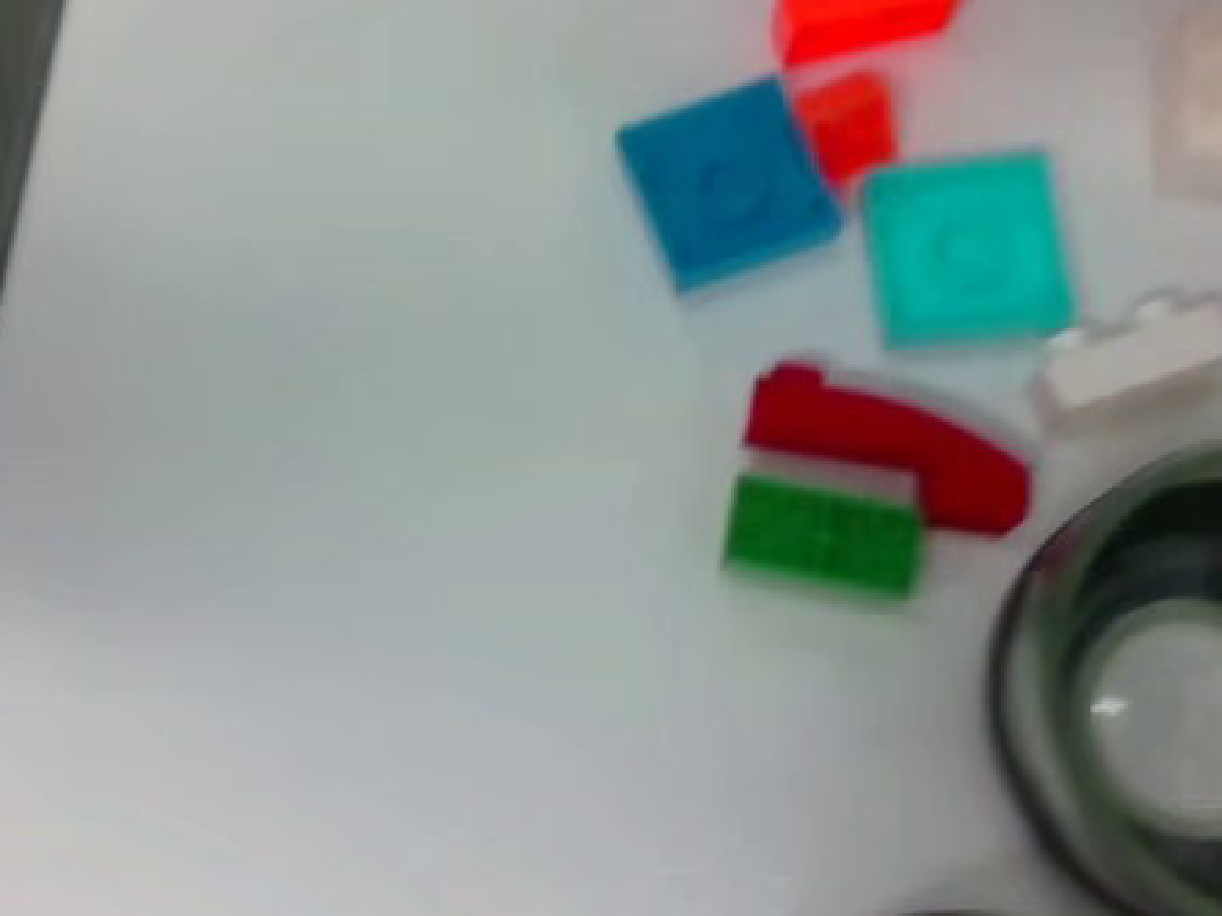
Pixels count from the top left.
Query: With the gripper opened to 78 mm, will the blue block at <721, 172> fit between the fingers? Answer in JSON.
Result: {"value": true}
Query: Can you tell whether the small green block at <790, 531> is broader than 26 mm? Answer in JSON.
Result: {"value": false}
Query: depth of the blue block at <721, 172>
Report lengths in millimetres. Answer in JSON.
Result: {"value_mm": 309}
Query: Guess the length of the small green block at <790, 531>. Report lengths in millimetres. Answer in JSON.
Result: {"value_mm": 32}
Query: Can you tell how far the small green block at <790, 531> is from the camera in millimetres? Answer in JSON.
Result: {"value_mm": 290}
